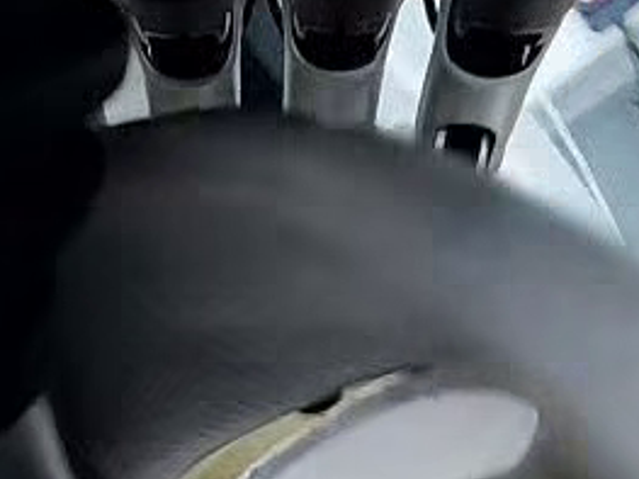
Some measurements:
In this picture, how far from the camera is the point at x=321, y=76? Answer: 126 mm.
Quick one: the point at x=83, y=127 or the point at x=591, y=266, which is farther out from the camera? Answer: The point at x=591, y=266.
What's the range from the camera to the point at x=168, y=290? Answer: 94 mm.
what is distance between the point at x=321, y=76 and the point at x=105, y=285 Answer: 54 mm.
